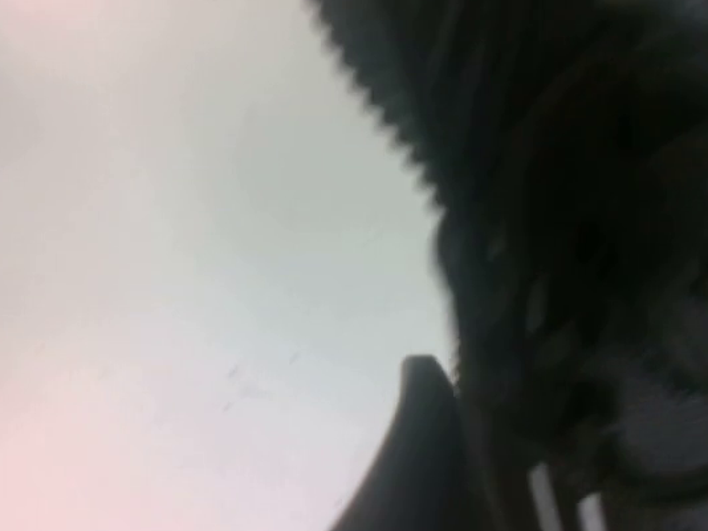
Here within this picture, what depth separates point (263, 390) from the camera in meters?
0.397

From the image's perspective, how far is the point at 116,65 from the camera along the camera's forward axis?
17.50 inches

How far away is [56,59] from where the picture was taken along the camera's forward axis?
17.34 inches

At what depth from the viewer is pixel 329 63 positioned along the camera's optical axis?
1.521 feet

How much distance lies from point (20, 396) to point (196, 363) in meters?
0.084

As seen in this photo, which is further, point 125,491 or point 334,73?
point 334,73

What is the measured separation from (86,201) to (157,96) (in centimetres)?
7.2

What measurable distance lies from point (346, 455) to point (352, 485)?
0.55 inches

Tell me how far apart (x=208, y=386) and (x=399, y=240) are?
12.8 cm

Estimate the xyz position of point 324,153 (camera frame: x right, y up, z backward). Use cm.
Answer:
(-1.7, 6.3, -44.4)

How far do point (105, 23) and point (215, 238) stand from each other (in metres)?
0.144

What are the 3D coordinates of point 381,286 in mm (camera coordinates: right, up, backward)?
(14, -11, -423)

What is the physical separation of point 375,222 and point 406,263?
1.11 inches

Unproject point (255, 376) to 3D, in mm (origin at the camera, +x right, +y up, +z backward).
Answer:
(-50, -56, -398)

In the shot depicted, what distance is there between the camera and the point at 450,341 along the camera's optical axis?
0.418 m

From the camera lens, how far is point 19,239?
0.405 metres

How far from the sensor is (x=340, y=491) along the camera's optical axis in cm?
38.7

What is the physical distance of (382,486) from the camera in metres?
0.076

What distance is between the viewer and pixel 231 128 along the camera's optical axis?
441 mm
